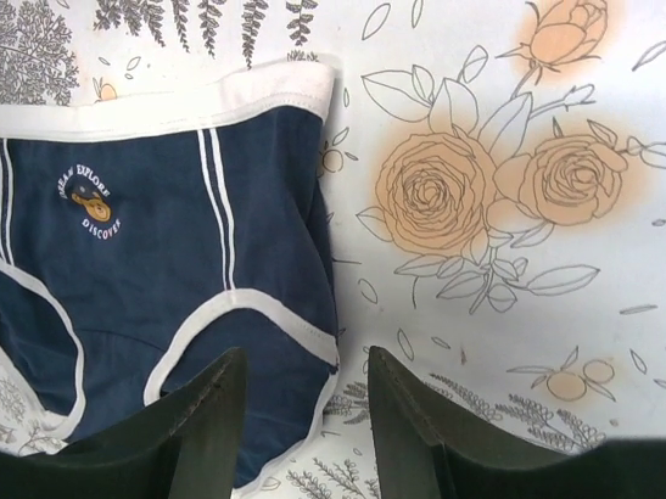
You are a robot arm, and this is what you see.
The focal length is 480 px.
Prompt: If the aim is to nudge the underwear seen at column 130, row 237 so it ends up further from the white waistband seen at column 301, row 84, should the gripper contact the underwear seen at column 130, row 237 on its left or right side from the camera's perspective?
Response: right

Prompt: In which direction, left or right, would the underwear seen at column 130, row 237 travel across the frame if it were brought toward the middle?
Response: right

